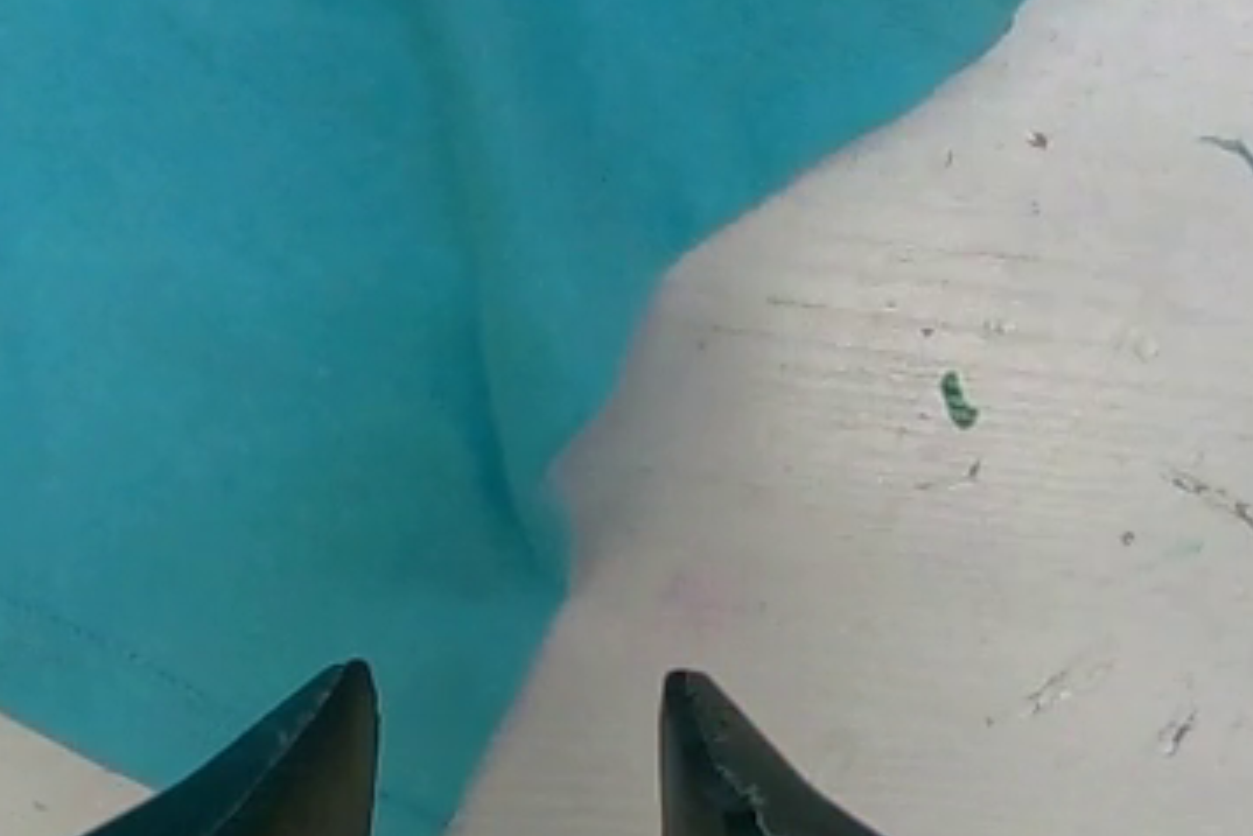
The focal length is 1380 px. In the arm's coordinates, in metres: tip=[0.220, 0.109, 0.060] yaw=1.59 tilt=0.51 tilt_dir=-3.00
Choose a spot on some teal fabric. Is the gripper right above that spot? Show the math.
Teal fabric: pixel (85, 166)
Going straight down, the gripper lands at: (550, 542)
Gap right in the picture ≈ -0.060 m
Gap up in the picture ≈ 0.051 m
Picture right, in the arm's axes = (cos(yaw), sin(yaw)) = (cos(1.59), sin(1.59)) = (-0.019, 1.000)
Picture up, in the arm's axes = (-sin(yaw), cos(yaw)) = (-1.000, -0.019)
Move = gap right · picture right + gap up · picture up = -0.060 · (-0.019, 1.000) + 0.051 · (-1.000, -0.019) = (-0.050, -0.061) m
Target = tip + move = (0.220, 0.109) + (-0.050, -0.061) = (0.170, 0.048) m
Length of the move = √((-0.050)² + (-0.061)²) = 0.079 m
Lined up (within 0.02 m)? 0.079 ≥ 0.02, so no
